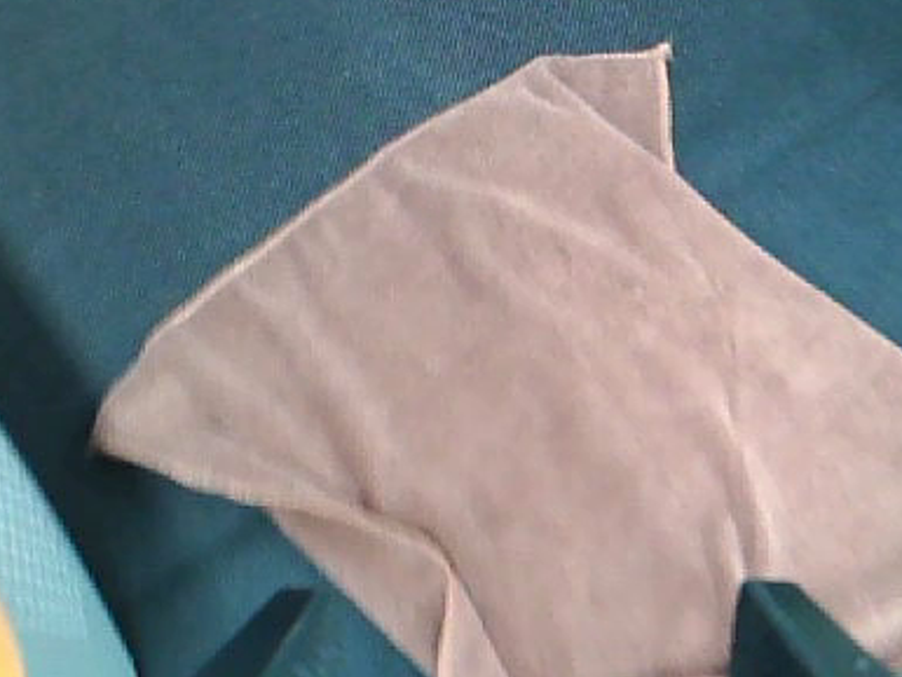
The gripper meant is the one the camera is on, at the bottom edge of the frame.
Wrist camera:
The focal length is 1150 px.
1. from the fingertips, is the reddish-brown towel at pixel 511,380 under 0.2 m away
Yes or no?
No
